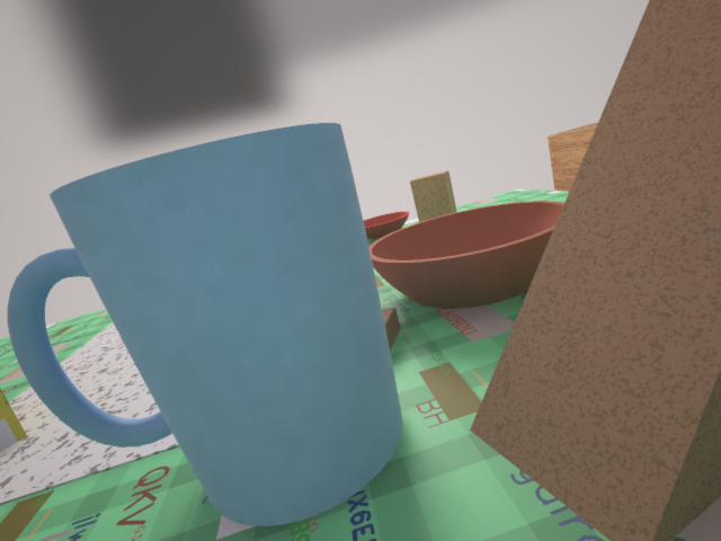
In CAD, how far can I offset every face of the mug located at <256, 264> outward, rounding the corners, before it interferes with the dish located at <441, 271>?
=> 61 mm
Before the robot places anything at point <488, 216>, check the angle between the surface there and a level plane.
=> 70 degrees
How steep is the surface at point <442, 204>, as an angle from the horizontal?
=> 90 degrees
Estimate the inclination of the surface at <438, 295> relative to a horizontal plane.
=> 53 degrees
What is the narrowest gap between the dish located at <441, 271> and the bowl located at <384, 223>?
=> 175 mm
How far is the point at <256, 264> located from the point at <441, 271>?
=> 142 mm
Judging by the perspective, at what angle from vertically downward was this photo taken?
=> 76 degrees
